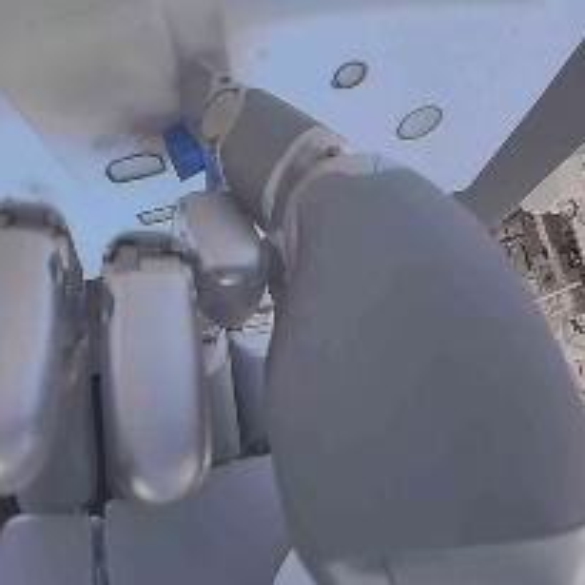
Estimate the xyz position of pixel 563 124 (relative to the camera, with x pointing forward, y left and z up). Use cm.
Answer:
(21.9, -19.3, 9.0)

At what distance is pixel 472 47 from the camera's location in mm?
124

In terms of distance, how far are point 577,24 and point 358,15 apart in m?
0.116

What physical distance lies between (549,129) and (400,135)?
0.142 m

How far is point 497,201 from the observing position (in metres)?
0.325

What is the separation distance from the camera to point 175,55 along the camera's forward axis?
104 mm

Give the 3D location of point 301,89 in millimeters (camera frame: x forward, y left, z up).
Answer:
(125, -3, 56)

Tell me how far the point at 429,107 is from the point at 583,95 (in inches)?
5.41

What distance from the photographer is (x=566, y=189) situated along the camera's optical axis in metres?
2.059

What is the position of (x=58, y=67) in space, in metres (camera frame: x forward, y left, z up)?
(0.089, 0.067, 0.049)

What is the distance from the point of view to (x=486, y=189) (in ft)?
0.947

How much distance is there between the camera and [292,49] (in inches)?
4.27

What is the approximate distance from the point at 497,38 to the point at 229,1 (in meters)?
0.102

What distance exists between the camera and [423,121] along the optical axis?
0.528ft

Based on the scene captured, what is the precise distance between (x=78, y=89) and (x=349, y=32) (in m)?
0.085

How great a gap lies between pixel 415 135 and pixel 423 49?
0.053m

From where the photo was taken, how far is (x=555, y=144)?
0.807 feet

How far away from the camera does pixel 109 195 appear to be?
0.153 metres
